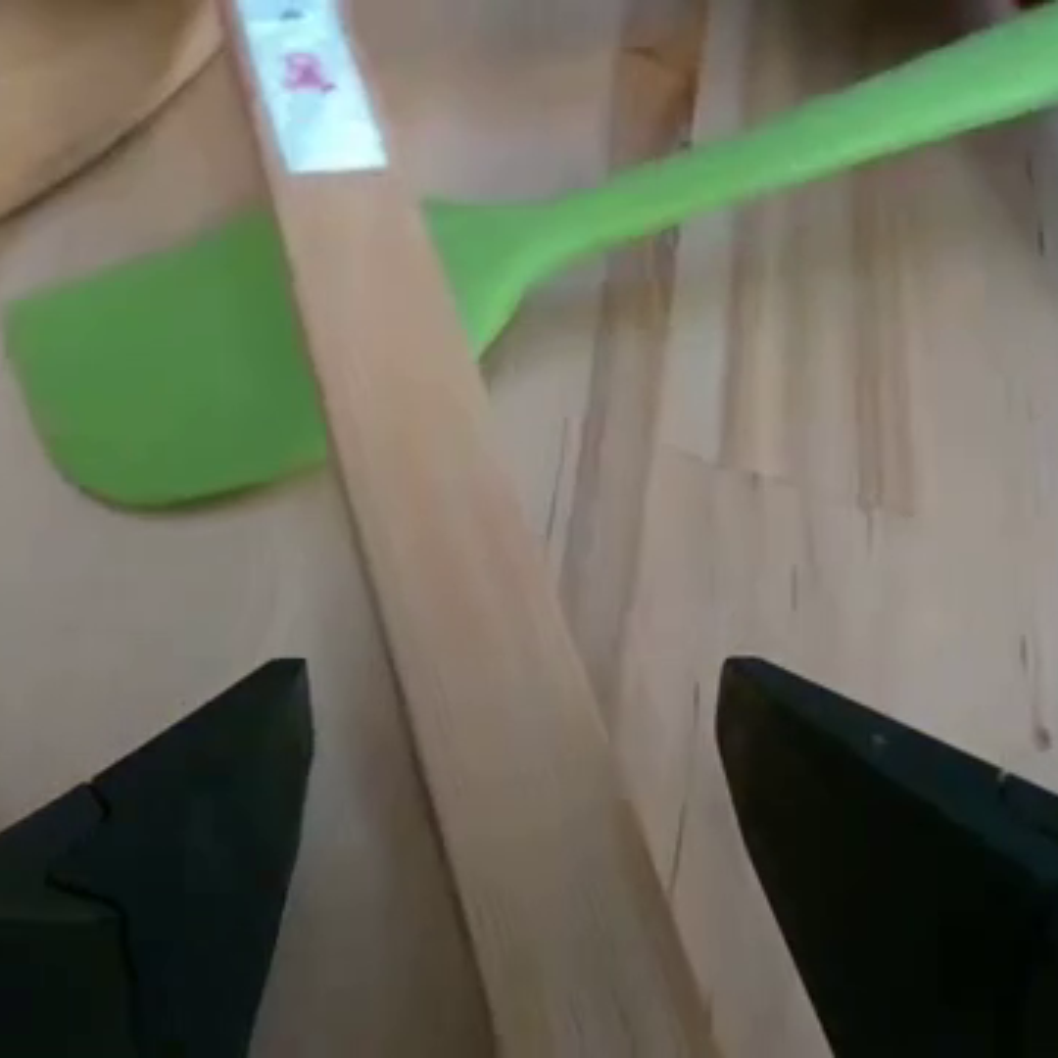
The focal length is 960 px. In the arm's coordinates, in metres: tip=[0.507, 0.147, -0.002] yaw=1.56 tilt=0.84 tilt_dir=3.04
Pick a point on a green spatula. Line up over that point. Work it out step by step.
Green spatula: pixel (186, 383)
Where the gripper would land: (531, 691)
Offset right in the image ≈ -0.044 m
Offset up in the image ≈ 0.041 m
Image right, in the arm's axes = (cos(yaw), sin(yaw)) = (cos(1.56), sin(1.56)) = (0.011, 1.000)
Image up, in the arm's axes = (-sin(yaw), cos(yaw)) = (-1.000, 0.011)
Move = offset right × image right + offset up × image up = -0.044 × (0.011, 1.000) + 0.041 × (-1.000, 0.011) = (-0.041, -0.044) m
New position = tip + move = (0.507, 0.147) + (-0.041, -0.044) = (0.466, 0.103) m
Distance to move = √((-0.041)² + (-0.044)²) = 0.060 m
Lined up before the move (within 0.02 m)? 0.060 ≥ 0.02, so no
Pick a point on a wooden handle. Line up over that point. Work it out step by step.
Wooden handle: pixel (421, 559)
Where the gripper would land: (531, 691)
Offset right in the image ≈ -0.013 m
Offset up in the image ≈ 0.014 m
Image right, in the arm's axes = (cos(yaw), sin(yaw)) = (cos(1.56), sin(1.56)) = (0.011, 1.000)
Image up, in the arm's axes = (-sin(yaw), cos(yaw)) = (-1.000, 0.011)
Move = offset right × image right + offset up × image up = -0.013 × (0.011, 1.000) + 0.014 × (-1.000, 0.011) = (-0.014, -0.013) m
New position = tip + move = (0.507, 0.147) + (-0.014, -0.013) = (0.493, 0.134) m
Distance to move = √((-0.014)² + (-0.013)²) = 0.019 m
Lined up before the move (within 0.02 m)? 0.019 < 0.02, so yes
